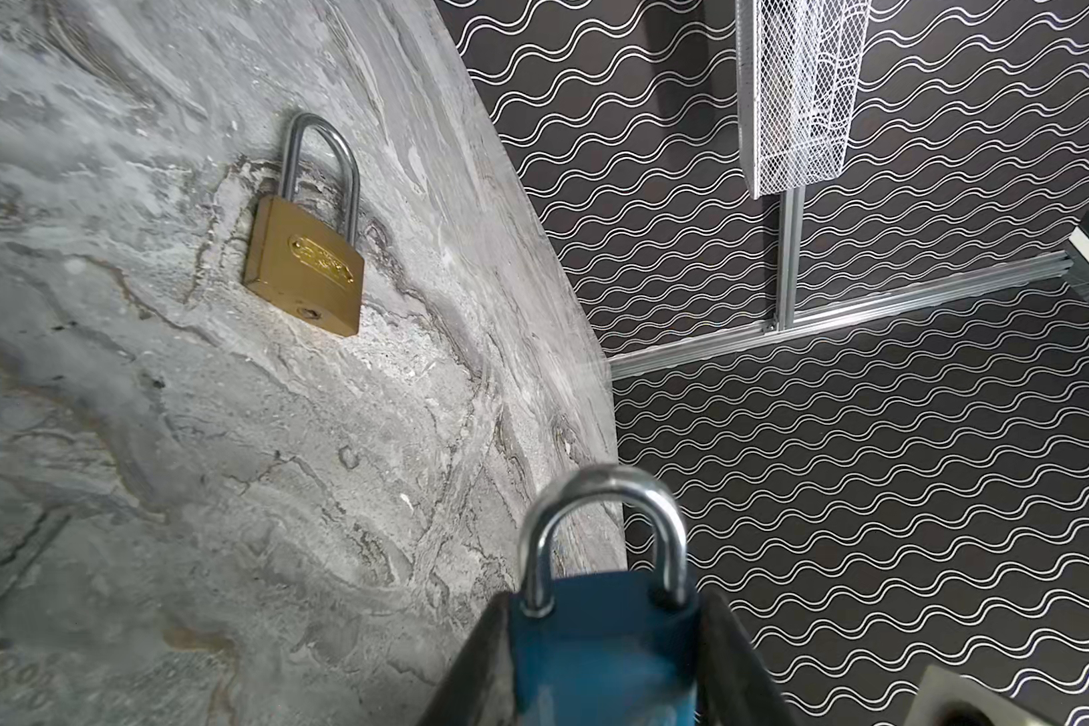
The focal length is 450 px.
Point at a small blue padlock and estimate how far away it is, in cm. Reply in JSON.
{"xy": [603, 631], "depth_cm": 8.2}
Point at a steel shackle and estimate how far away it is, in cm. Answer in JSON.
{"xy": [594, 483], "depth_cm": 7.9}
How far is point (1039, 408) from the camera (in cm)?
76.4
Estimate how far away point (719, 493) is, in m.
0.853
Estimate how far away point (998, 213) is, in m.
0.804
